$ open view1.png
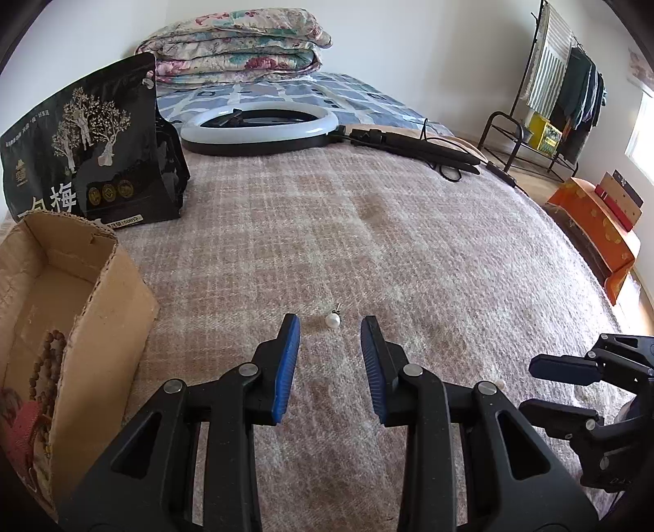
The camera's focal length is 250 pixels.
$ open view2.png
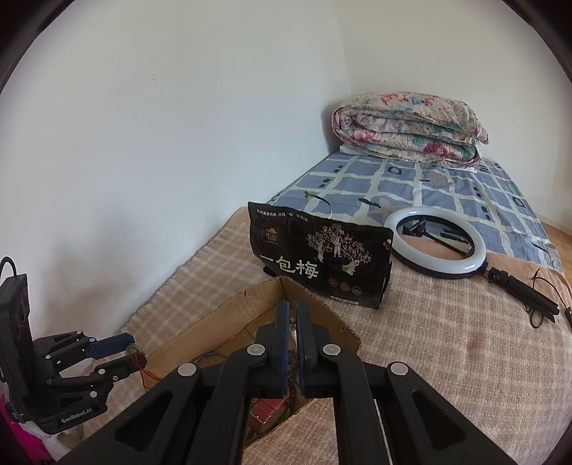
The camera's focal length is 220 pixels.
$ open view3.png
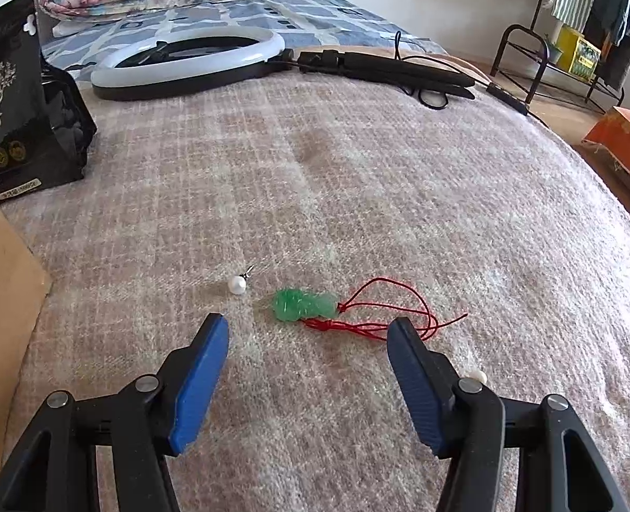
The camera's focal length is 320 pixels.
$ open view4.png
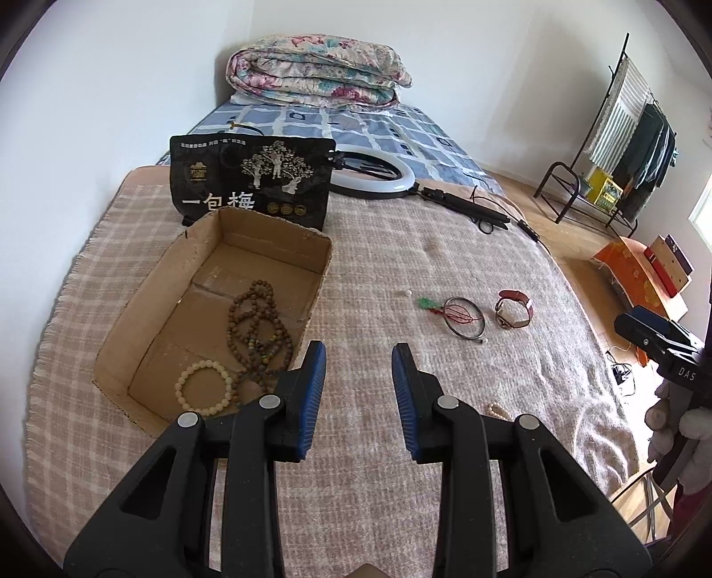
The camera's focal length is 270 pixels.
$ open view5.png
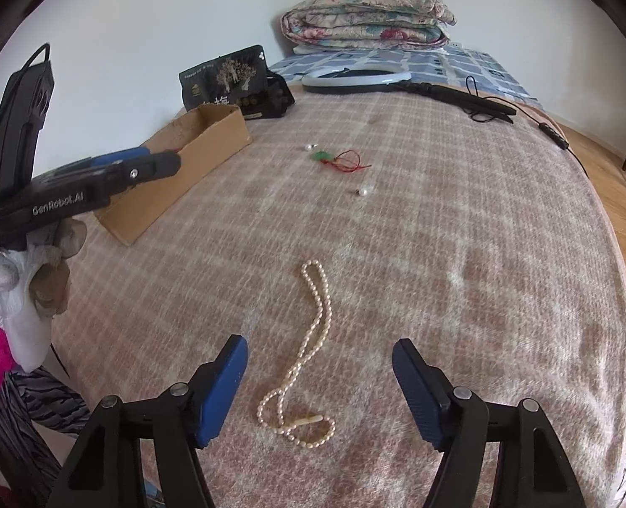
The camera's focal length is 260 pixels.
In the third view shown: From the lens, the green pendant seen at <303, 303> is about 150 mm away.
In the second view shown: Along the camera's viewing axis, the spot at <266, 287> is 326 mm out.
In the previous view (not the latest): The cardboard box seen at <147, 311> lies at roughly 225 mm from the camera.
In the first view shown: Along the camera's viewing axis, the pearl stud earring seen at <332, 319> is 147 mm out.
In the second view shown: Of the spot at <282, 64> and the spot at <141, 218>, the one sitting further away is the spot at <282, 64>.
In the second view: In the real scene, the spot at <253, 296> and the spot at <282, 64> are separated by 776 mm, point to point.
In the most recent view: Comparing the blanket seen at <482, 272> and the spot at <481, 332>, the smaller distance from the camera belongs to the spot at <481, 332>.
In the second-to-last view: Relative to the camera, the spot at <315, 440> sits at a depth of 225 mm.
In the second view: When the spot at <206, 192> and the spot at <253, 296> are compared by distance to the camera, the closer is the spot at <253, 296>.
